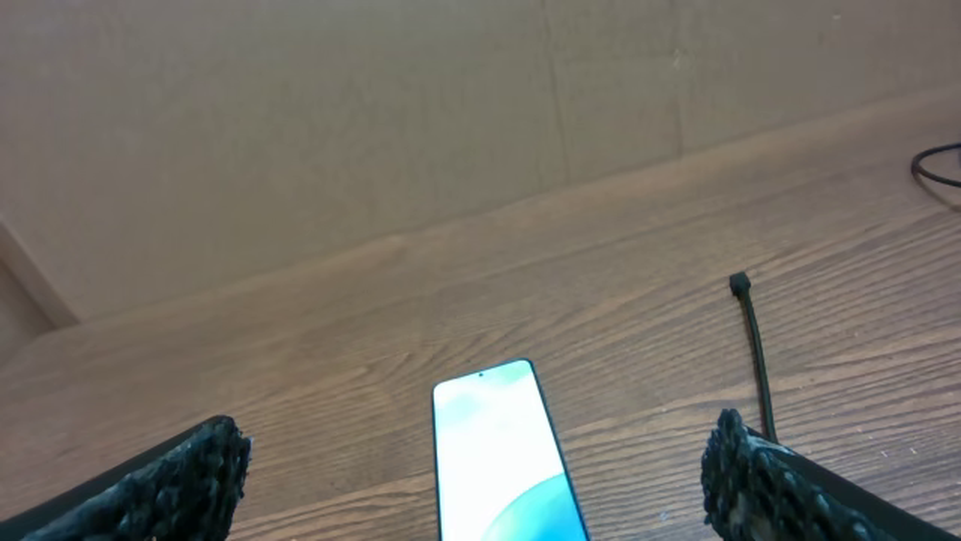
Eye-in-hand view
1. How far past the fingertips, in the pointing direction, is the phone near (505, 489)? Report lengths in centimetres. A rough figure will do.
Looks like 12 cm.
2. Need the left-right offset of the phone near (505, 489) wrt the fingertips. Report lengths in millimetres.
It comes to 13 mm right.
